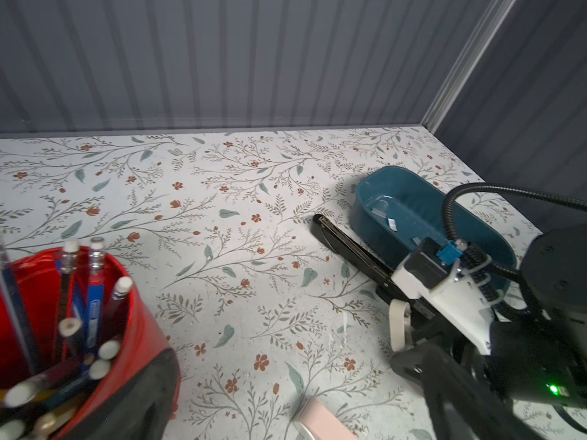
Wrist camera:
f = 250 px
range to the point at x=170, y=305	29.9 centimeters
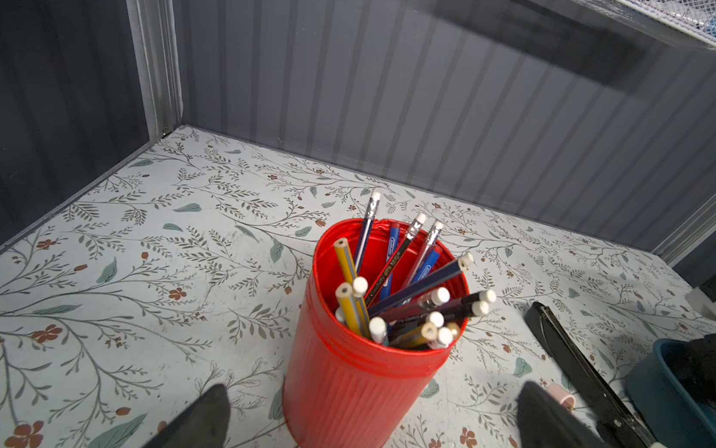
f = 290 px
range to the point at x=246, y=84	56.1 centimeters
